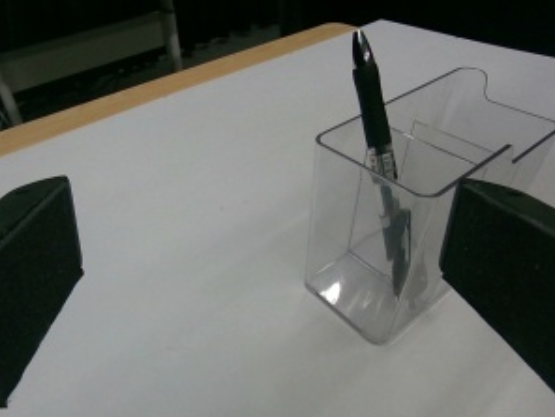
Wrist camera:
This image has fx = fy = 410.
Which is at less depth: the point at (501, 213) or the black pen at pixel (377, 130)? -> The point at (501, 213) is closest.
What's the distance between the black pen at pixel (377, 130) and the point at (398, 64)? -> About 40.7 centimeters apart.
Give the depth of the point at (445, 354) relative to the camera. -> Roughly 22.2 centimeters.
From this vantage point, how far off is the point at (66, 81)? -> 201.8 centimeters.
Which is closer to where the photo was taken from, the point at (398, 64) or the point at (6, 410)? -> Looks like the point at (6, 410).
i need the depth for the point at (420, 367) -> About 21.6 centimeters from the camera.
Distance of the point at (308, 293) from the lens? -> Around 25.0 centimeters.
